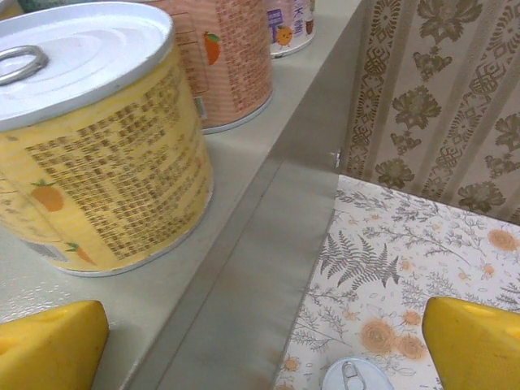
Prompt: I need the approach-axis distance from the fingertips to the pineapple label near x=107, y=182.
Response: 10 mm

Prompt: I need the approach-axis distance from the fingertips to the white pull-tab lid near x=349, y=374.
Response: 154 mm

Prompt: lateral offset of the pineapple label near x=107, y=182 from the gripper fingers?
Response: 43 mm left

Prompt: The white pull-tab lid near x=349, y=374 — how much sideways and how much up or down to line up?
Response: 94 mm right / 245 mm down

